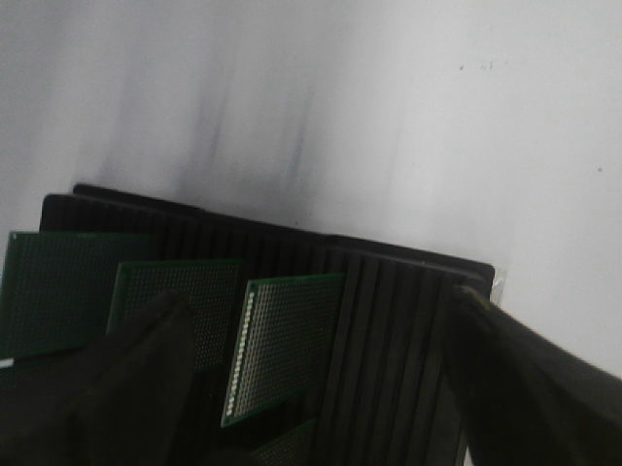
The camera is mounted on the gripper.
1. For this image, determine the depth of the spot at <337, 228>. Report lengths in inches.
11.3 inches
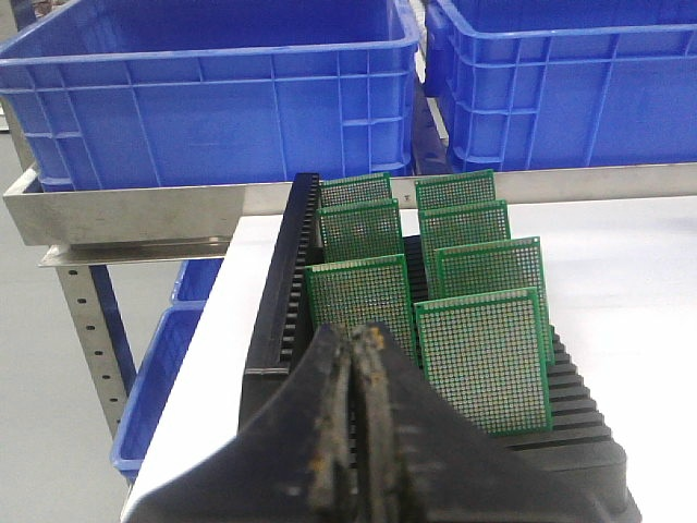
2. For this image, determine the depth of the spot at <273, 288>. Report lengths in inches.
11.4 inches
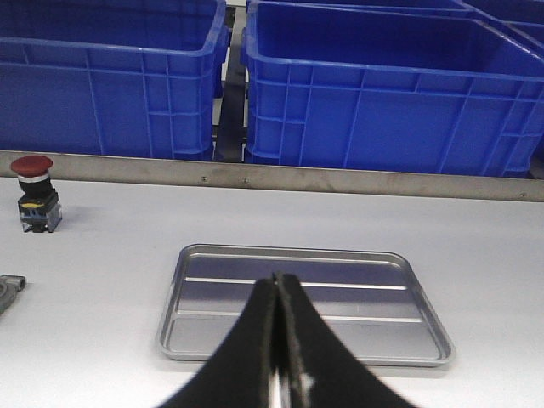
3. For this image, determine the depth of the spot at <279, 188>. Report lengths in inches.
23.5 inches
